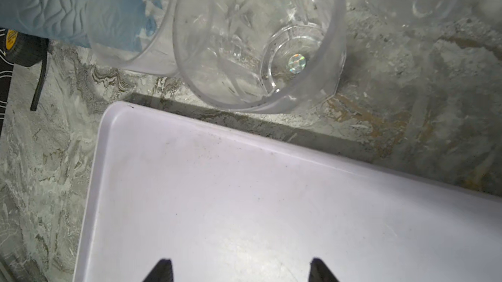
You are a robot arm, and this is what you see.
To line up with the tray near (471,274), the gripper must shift right.
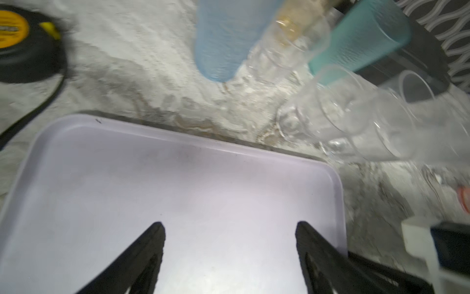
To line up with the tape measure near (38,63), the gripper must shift left.
